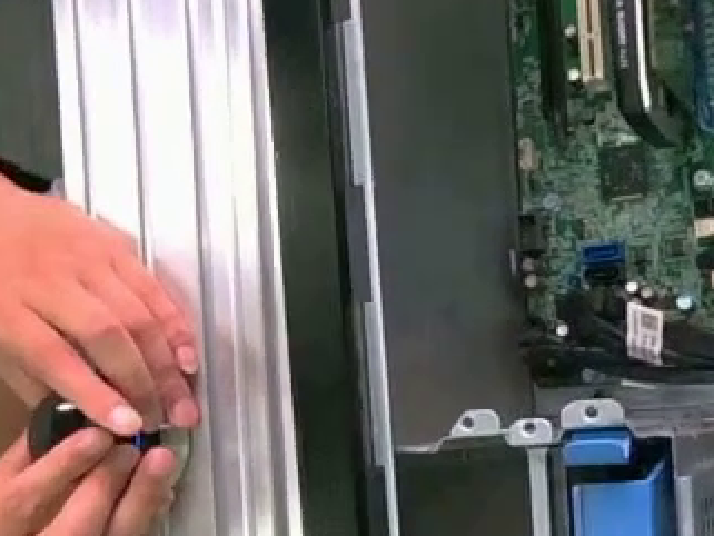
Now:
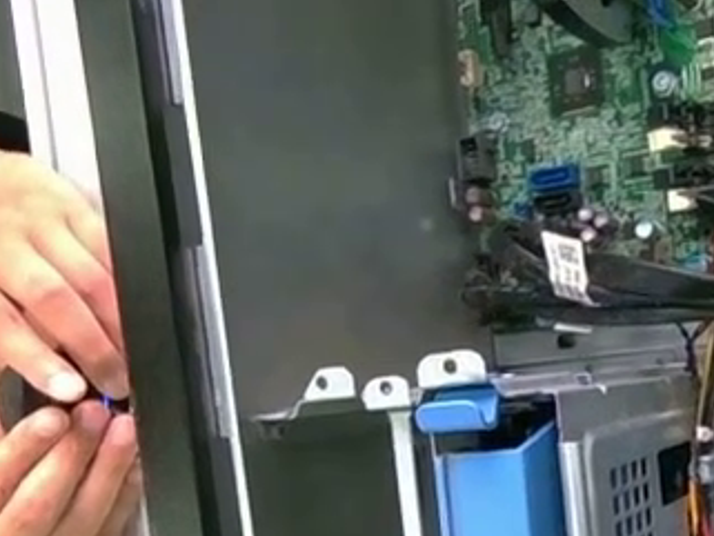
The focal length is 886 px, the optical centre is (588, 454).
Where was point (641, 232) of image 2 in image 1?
[682, 304]
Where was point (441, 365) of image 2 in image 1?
[583, 411]
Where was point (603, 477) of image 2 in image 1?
[698, 507]
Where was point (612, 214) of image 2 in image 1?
[654, 287]
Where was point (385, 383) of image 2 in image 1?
[529, 424]
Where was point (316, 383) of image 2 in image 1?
[462, 423]
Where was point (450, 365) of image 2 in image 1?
[591, 411]
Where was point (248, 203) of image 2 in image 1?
[397, 268]
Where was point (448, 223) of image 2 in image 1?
[504, 288]
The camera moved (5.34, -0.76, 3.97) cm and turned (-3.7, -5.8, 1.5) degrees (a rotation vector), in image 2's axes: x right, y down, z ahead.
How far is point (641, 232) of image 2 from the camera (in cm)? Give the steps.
Same point in image 1: (682, 304)
Lens distortion: small
Without the rotation = (682, 304) rotated by (3.7, 5.8, -1.5) degrees = (771, 238)
Disparity in x = 771 − 641 = 130 px
Pixels from centre = 771 − 588 = 183 px
Depth = (focal length × move right − pixels from centre × move ahead) ÷ disparity = (886 × 5.34 − 183 × 3.97) ÷ 130 = (4731.24 − 726.51) ÷ 130 = 4004.73 ÷ 130 = 30.8 cm
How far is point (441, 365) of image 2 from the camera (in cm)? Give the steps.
Same point in image 1: (583, 411)
Lens distortion: small
Without the rotation = (583, 411) rotated by (3.7, 5.8, -1.5) degrees = (671, 352)
Disparity in x = 671 − 441 = 230 px
Pixels from centre = 671 − 588 = 83 px
Depth = (focal length × move right − pixels from centre × move ahead) ÷ disparity = (886 × 5.34 − 83 × 3.97) ÷ 230 = (4731.24 − 329.51) ÷ 230 = 4401.73 ÷ 230 = 19.1 cm
